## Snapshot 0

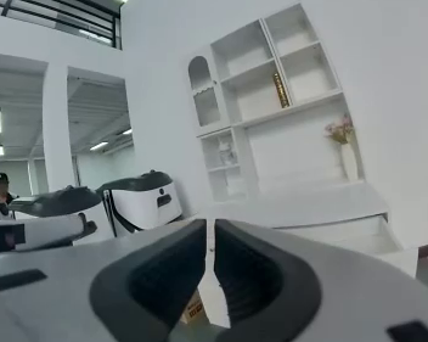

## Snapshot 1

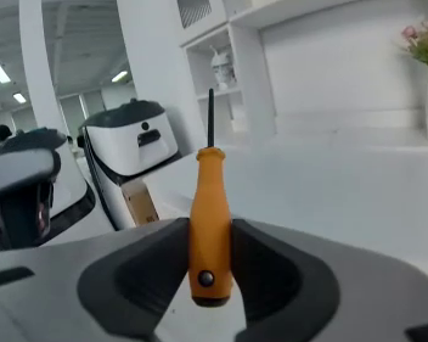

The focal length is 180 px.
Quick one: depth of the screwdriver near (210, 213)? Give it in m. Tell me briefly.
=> Estimated at 0.113 m.
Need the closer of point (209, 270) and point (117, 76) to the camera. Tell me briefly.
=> Point (209, 270), it seems.
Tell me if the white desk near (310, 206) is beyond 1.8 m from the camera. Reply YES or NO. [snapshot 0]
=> NO
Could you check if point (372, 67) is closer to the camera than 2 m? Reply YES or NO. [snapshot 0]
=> YES
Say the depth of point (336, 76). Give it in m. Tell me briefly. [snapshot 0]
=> 0.803 m.
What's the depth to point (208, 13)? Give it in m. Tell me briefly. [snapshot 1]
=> 0.546 m or so.
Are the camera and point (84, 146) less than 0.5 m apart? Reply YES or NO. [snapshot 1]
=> NO
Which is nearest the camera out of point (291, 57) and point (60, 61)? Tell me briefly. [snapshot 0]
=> Point (291, 57).
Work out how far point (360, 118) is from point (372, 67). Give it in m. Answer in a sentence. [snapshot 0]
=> I get 0.415 m.
